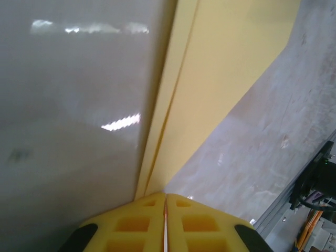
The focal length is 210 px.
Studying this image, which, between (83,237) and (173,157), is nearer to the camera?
(83,237)

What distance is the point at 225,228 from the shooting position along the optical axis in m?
0.06

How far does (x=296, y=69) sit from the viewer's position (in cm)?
15.8

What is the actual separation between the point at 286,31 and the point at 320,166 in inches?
14.01

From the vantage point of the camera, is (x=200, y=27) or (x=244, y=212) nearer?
(x=200, y=27)

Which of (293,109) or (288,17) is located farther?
(293,109)

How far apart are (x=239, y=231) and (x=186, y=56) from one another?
0.196 feet

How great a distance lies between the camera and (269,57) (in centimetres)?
12.0

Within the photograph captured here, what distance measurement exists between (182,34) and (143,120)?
32 mm

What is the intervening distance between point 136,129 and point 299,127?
0.736ft

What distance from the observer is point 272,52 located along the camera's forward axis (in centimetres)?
12.1

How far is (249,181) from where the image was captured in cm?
17.3

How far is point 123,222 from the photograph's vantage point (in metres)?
0.07

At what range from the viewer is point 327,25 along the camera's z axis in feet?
0.56

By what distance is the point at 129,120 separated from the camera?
0.07 meters

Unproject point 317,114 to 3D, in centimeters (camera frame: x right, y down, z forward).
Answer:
(20.4, -1.7, 27.2)

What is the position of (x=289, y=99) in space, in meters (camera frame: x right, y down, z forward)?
(0.104, -0.023, 0.170)
